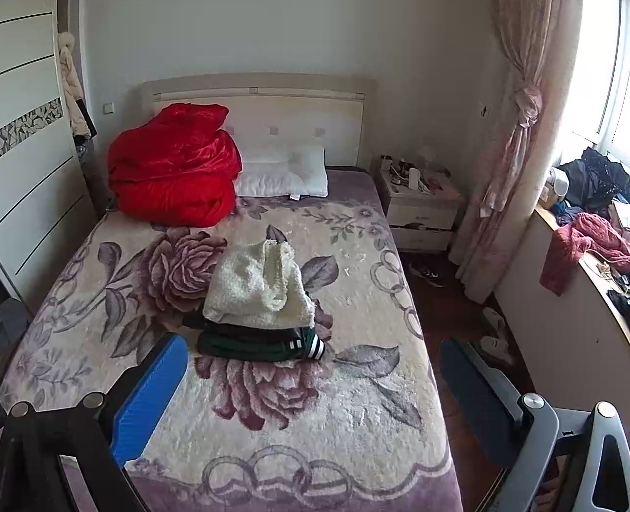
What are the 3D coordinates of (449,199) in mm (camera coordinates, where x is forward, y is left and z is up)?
(1765, -837, 346)

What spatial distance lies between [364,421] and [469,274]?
1.33 m

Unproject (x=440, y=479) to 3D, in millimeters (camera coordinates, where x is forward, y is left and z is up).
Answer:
(648, -353, -639)

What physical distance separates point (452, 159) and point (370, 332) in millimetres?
1526

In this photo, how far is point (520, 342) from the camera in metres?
1.44

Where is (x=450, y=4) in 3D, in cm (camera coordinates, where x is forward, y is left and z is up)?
(125.3, -82.6, 151.8)

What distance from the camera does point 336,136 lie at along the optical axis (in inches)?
70.54

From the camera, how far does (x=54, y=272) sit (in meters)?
1.39

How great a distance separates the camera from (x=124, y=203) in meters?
1.21

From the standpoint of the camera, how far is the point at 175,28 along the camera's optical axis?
1.29 metres

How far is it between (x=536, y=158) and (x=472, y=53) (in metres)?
0.87

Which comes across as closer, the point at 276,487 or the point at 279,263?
the point at 276,487

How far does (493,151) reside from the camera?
1379 mm

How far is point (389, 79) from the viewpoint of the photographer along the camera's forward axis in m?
1.61

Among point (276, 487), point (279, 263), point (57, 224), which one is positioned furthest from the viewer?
point (57, 224)

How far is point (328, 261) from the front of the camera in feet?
4.31

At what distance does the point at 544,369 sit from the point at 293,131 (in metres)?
1.97

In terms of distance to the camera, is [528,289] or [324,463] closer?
[324,463]

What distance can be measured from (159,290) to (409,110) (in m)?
1.72

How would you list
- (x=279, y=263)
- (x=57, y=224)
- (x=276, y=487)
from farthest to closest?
(x=57, y=224)
(x=279, y=263)
(x=276, y=487)

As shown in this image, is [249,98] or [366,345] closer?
[366,345]

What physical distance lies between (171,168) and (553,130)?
5.915ft

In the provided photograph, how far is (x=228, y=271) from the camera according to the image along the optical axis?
0.96m
